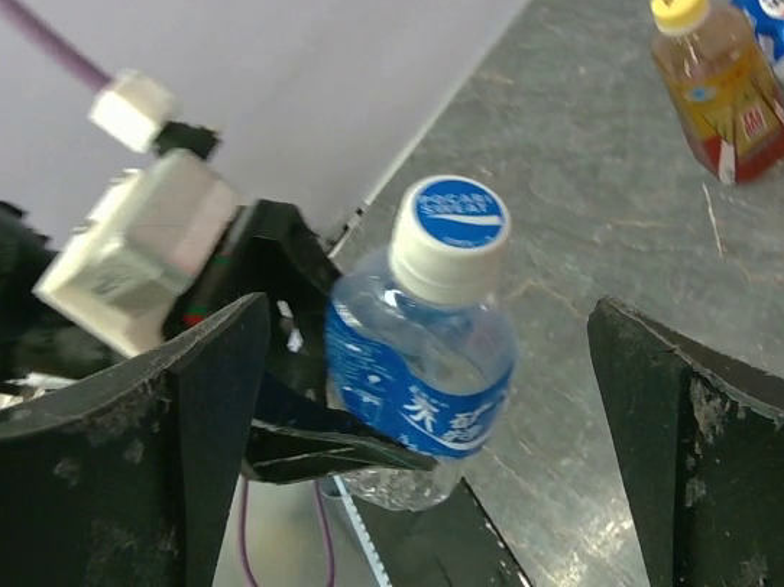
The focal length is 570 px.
**Going by the picture, should the blue label at <783, 9> be shifted left or right to make it less off-centre?**
Left

**Which direction, left or right, would you tug the yellow cap at <680, 5> to get it nearer the middle of the image?**
Left

